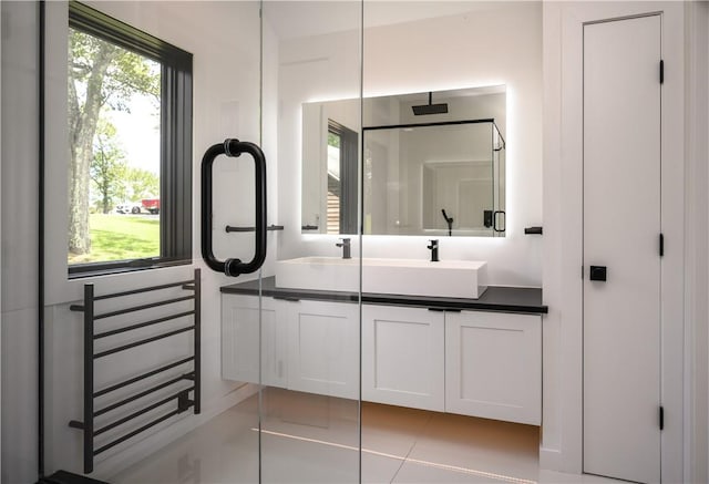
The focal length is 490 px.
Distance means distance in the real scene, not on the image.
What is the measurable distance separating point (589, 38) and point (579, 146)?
529mm

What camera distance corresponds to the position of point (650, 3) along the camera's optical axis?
2.26 m

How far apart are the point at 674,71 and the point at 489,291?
56.4 inches

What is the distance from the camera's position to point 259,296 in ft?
3.92

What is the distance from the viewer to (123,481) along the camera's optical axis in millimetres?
1401

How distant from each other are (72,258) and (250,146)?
713 mm

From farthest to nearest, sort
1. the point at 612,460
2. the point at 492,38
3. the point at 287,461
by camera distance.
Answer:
the point at 492,38
the point at 612,460
the point at 287,461

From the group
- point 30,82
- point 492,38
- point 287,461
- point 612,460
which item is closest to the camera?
point 287,461

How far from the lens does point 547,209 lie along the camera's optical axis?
247cm

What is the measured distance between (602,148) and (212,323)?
6.68 ft

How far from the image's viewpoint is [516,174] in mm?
3023

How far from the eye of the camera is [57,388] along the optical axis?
1.49m

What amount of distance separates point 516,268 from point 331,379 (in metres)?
2.09

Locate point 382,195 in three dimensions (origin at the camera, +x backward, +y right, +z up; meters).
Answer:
(-3.37, 0.19, 0.32)

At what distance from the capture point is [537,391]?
2463mm

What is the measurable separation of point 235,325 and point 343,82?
2.30 feet

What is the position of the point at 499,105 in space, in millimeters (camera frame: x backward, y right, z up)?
(-3057, 905, 853)

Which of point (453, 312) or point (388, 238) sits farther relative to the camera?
point (388, 238)

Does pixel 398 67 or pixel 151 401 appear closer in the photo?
pixel 151 401

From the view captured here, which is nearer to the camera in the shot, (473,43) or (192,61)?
(192,61)

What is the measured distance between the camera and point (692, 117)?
215cm

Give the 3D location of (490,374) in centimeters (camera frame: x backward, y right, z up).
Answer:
(-254, 71, -69)

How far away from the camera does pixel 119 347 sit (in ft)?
4.51
